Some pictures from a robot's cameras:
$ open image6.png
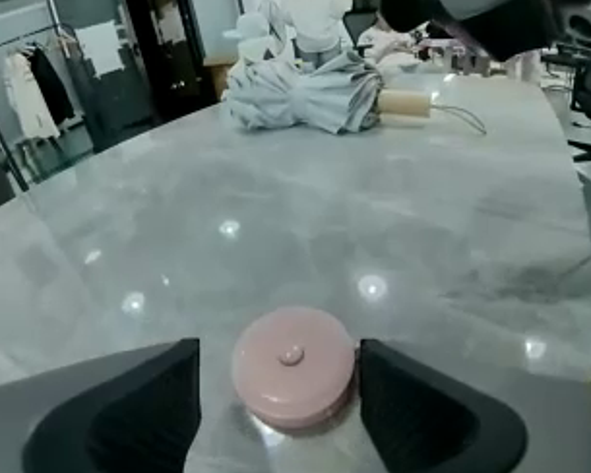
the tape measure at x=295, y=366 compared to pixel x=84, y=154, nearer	The tape measure at x=295, y=366
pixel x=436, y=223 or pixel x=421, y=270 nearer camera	Pixel x=421, y=270
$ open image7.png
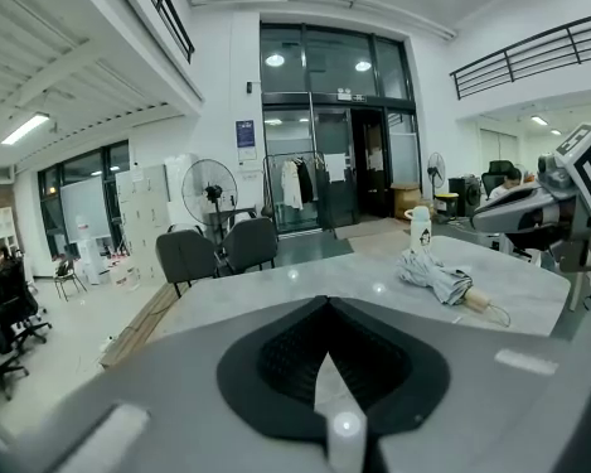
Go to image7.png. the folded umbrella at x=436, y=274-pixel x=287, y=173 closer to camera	The folded umbrella at x=436, y=274
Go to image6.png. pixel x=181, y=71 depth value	3313 mm
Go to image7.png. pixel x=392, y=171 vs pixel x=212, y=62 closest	Pixel x=212, y=62
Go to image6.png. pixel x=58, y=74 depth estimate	2043 mm
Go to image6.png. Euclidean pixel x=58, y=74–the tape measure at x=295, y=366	3373 mm
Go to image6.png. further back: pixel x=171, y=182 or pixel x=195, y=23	Pixel x=195, y=23
